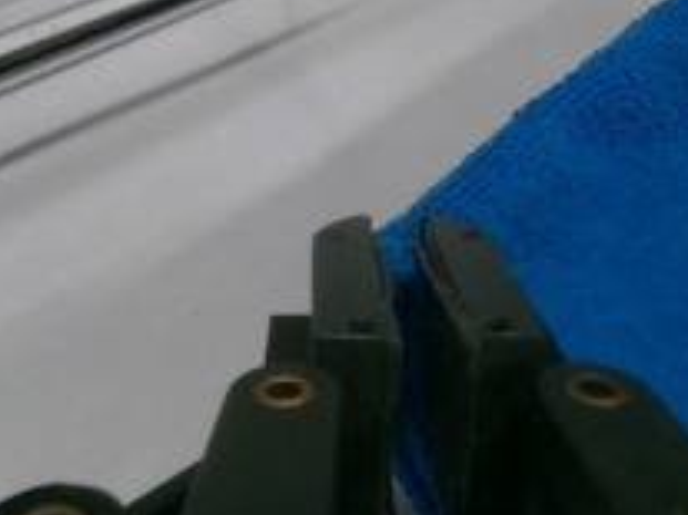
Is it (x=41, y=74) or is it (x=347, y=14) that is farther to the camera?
(x=347, y=14)

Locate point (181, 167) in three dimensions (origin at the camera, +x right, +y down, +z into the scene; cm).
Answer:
(-4.0, -2.2, 17.5)

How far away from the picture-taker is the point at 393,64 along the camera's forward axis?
210 millimetres

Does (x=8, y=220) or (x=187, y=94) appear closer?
(x=8, y=220)

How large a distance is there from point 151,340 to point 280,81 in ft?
0.275

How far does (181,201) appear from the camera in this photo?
0.560 feet

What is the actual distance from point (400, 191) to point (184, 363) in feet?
0.233

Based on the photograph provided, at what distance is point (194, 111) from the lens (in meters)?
0.185

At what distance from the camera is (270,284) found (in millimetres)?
164

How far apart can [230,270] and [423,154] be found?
0.064 m

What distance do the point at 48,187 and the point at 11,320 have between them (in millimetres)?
34

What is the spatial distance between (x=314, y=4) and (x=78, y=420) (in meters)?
0.140

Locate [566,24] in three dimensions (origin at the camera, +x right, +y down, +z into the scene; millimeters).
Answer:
(73, -77, 238)

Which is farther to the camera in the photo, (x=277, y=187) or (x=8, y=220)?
(x=277, y=187)

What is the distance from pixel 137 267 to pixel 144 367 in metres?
0.024

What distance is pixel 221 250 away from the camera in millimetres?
166

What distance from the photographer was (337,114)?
0.642 ft

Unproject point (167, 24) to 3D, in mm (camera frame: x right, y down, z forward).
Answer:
(-50, -65, 199)

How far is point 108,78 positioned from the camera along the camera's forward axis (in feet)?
0.606

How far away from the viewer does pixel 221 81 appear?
0.632ft

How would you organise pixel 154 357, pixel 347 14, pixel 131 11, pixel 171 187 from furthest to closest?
1. pixel 347 14
2. pixel 131 11
3. pixel 171 187
4. pixel 154 357

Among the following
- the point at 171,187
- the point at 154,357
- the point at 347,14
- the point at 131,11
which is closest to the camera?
the point at 154,357

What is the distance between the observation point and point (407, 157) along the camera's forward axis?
193 millimetres
